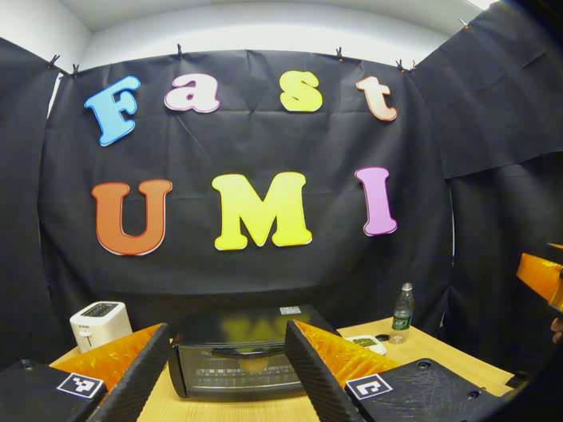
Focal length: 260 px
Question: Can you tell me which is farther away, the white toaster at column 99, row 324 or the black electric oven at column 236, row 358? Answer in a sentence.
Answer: Of the white toaster at column 99, row 324 and the black electric oven at column 236, row 358, the one with the larger depth is the white toaster.

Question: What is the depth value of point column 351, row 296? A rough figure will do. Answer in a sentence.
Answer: In camera coordinates, point column 351, row 296 has a depth of 88 cm.

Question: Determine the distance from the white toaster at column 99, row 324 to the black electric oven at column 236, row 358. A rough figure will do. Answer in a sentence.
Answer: The distance from the white toaster at column 99, row 324 to the black electric oven at column 236, row 358 is 37 cm.

